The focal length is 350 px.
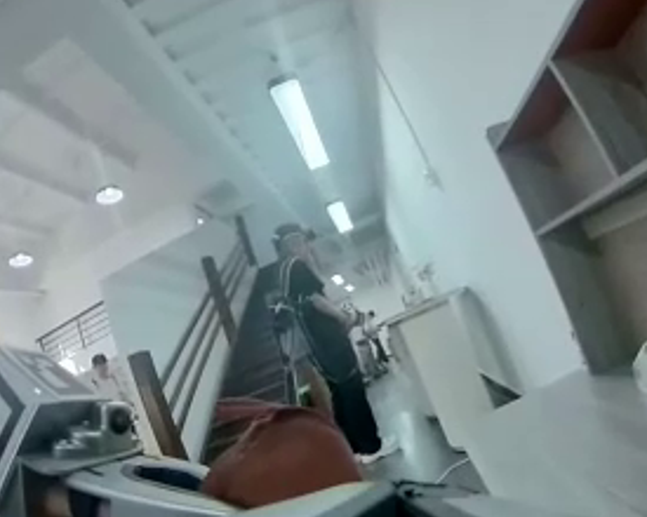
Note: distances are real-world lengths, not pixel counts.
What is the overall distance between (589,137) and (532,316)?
0.797 m

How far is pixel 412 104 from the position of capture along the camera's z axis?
1.694 metres

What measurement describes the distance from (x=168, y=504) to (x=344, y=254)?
3880mm

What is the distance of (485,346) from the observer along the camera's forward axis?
2.036m

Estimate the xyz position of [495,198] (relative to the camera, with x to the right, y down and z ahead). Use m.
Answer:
(0.595, -0.225, 1.149)

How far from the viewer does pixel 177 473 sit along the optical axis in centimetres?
20.5

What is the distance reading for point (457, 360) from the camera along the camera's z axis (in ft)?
5.260

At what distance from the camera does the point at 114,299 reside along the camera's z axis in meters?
3.336

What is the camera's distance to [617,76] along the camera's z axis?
15.89 inches

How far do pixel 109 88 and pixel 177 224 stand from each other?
188.3cm

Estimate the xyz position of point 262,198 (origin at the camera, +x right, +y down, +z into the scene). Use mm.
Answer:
(-670, -655, 3922)

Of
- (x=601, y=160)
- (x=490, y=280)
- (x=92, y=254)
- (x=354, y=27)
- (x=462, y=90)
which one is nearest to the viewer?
(x=601, y=160)

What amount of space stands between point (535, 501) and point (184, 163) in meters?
3.395

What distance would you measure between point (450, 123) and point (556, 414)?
44.96 inches

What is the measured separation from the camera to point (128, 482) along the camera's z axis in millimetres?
155

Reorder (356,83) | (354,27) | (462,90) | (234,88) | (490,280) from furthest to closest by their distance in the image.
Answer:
(356,83), (234,88), (354,27), (490,280), (462,90)

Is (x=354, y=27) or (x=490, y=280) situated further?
(x=354, y=27)

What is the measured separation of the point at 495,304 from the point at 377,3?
62.47 inches

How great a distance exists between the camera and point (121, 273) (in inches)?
136.97

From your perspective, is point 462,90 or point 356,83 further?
point 356,83

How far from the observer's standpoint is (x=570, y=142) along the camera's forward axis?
2.037 ft

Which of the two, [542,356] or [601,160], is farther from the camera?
[542,356]

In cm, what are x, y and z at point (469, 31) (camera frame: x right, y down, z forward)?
(38.3, -65.8, 87.4)
